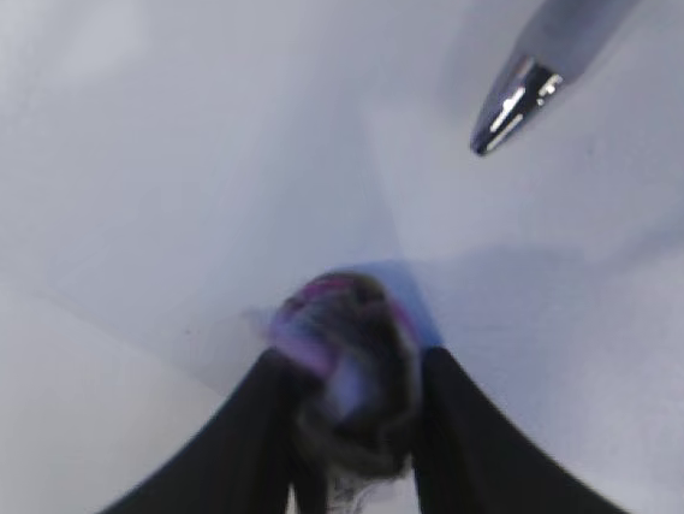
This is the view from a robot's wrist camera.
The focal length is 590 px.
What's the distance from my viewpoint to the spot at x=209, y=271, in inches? Roughly 4.4 in
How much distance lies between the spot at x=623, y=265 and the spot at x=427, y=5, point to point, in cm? Roughly 5.9 cm
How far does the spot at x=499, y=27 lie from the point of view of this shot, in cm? Roughly 9.1 cm
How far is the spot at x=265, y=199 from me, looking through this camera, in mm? Roughly 105 mm
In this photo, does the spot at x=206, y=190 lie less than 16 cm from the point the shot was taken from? Yes
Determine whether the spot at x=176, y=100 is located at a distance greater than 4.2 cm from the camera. Yes
